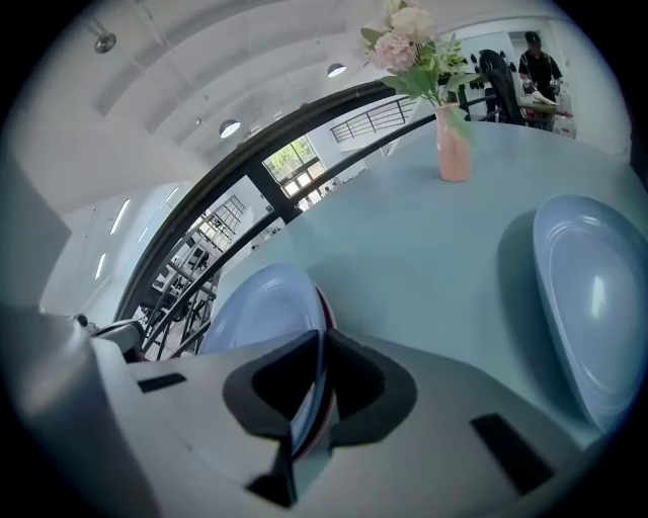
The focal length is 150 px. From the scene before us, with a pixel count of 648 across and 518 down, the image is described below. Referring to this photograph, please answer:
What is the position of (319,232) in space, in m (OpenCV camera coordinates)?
(-0.007, -0.052, 0.317)

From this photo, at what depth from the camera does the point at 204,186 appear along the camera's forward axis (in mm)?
361

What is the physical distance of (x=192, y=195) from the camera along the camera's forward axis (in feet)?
1.179

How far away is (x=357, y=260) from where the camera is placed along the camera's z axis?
21.0 centimetres

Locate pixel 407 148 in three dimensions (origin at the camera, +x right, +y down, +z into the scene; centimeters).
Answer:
(28.1, -36.2, 40.7)

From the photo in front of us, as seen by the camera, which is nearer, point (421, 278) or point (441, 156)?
point (421, 278)

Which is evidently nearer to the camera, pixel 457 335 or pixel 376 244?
pixel 457 335

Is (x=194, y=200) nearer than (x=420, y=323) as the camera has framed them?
No

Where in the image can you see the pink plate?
[325, 303]

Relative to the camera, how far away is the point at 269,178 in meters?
0.434

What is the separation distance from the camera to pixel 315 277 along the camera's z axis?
23.0 cm

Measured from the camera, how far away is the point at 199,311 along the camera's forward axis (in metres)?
1.928

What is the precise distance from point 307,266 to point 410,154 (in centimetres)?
44.2

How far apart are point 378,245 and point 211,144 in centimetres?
646.1

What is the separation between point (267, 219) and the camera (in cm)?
50.8

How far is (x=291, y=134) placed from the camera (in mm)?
385

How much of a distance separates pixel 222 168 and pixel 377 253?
18.63 inches

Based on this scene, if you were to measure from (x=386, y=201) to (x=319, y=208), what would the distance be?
0.614 ft
